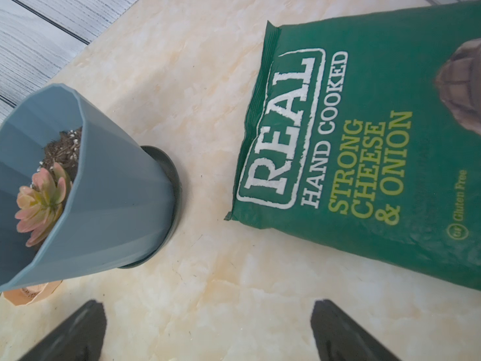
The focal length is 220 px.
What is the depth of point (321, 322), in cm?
8.6
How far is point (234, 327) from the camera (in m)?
0.18
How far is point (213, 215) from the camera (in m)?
0.21
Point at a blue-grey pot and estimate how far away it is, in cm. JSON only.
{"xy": [112, 226], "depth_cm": 15.0}
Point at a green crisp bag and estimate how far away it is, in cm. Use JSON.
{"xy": [382, 158], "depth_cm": 14.2}
